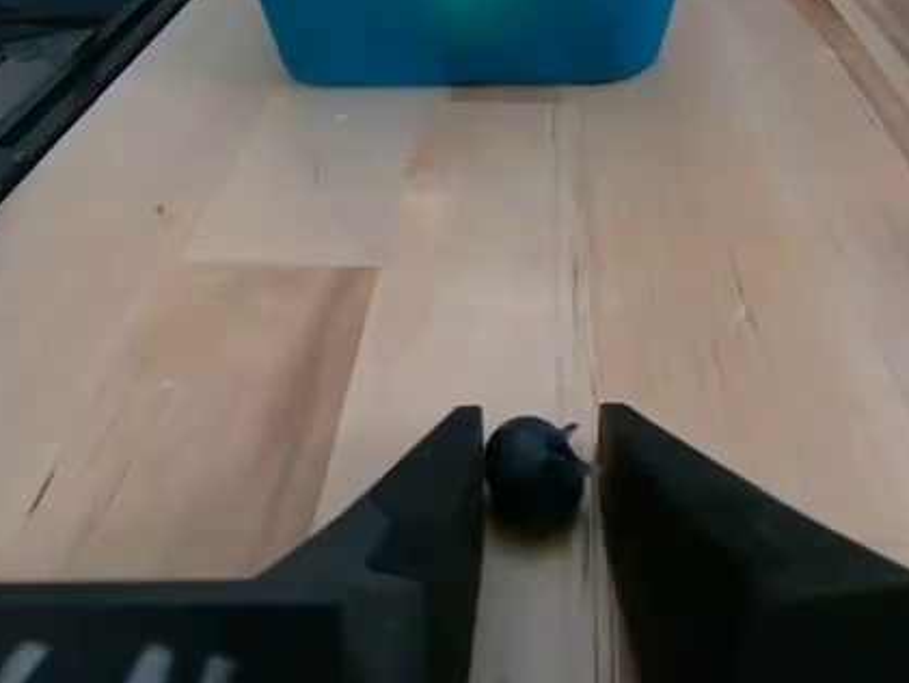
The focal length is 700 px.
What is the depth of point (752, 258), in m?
0.15
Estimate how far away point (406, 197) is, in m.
0.17
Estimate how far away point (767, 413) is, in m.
0.12
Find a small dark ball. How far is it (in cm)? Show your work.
Location: (534, 465)
Edge pixels: (521, 530), (545, 420)
Size in pixels = √((545 − 521)² + (530 − 420)²) = 113 px
Physical size ≈ 1.6 cm
Depth = focal length × physical size ÷ size in pixels = 700 × 1.6 ÷ 113 = 9.9 cm
